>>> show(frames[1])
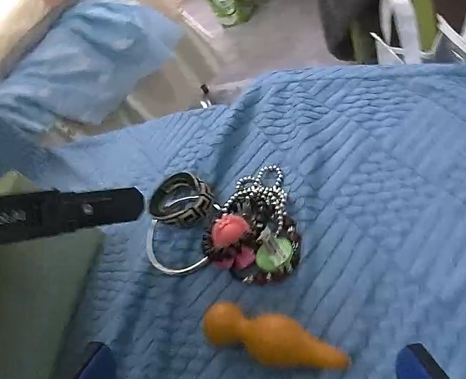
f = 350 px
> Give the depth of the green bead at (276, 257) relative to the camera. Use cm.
20.9
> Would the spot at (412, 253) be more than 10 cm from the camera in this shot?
yes
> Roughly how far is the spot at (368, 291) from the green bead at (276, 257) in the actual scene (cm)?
6.0
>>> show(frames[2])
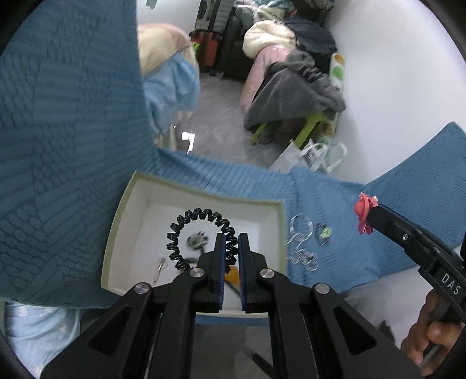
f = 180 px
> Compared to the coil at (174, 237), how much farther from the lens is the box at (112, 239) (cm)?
6.0
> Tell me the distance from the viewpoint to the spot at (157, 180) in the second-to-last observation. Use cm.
32.2
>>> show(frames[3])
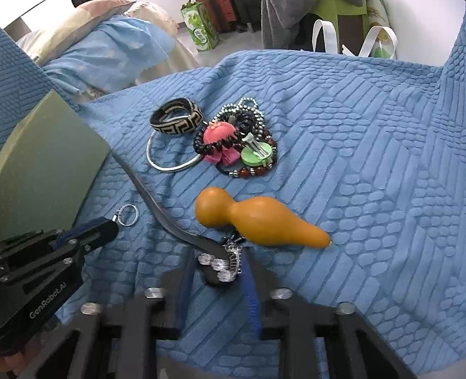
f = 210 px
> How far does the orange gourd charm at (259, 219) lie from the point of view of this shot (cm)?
11.9
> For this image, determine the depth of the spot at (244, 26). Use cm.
122.0
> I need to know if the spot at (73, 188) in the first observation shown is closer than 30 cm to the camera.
no
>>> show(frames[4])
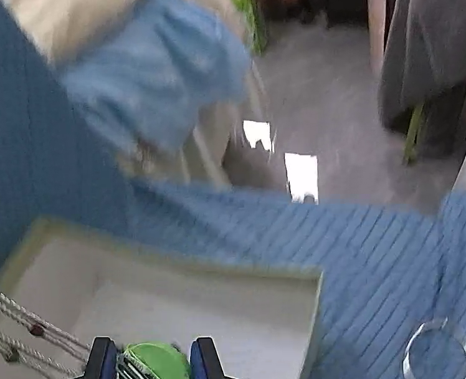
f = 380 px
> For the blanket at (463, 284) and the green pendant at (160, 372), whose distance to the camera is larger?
blanket
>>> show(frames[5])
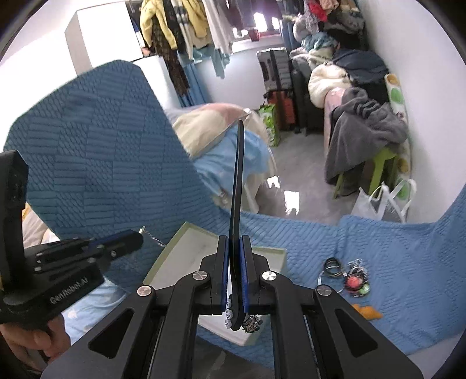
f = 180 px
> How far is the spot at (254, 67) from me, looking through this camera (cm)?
172.9
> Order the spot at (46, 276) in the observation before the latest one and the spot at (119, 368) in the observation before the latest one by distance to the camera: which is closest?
spot at (119, 368) in the observation before the latest one
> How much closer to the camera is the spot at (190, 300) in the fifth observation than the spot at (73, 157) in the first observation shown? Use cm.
39.0
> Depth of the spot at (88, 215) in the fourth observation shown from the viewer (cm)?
38.3
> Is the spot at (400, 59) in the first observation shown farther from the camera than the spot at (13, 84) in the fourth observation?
yes
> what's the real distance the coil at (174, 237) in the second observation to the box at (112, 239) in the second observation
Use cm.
13.0
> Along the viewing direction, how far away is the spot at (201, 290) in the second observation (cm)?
7.1
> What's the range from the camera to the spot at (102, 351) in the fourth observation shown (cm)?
9.8
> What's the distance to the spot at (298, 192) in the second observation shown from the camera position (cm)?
42.7
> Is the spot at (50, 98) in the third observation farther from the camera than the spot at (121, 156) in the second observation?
no
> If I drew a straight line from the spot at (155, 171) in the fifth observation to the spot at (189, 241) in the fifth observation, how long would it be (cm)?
18.7
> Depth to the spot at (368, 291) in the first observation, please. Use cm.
18.3
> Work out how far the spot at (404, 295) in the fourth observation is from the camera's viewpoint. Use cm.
30.5
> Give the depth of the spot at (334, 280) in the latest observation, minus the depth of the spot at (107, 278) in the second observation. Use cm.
13.1
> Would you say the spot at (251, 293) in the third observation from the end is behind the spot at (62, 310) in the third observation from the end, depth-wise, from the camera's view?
no
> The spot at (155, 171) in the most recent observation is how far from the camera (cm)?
35.9
